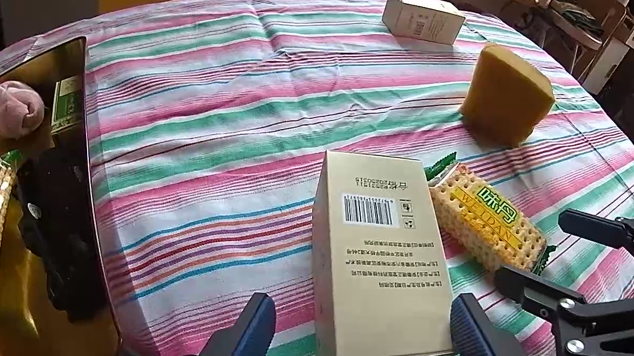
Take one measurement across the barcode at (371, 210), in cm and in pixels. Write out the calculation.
Actual size ≈ 2.3 cm
Edge pixels: (343, 208), (395, 212)
Apparent size = √((395 - 343)² + (212 - 208)²) = 52 px
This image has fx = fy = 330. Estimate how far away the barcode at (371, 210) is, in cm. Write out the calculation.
Depth = focal length × actual size / apparent size = 330 × 2.3 / 52 = 14.6 cm
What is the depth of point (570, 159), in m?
0.33
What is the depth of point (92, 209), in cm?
10.6
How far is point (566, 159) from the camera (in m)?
0.33
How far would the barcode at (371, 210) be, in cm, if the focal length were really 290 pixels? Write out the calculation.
Depth = focal length × actual size / apparent size = 290 × 2.3 / 52 = 12.8 cm
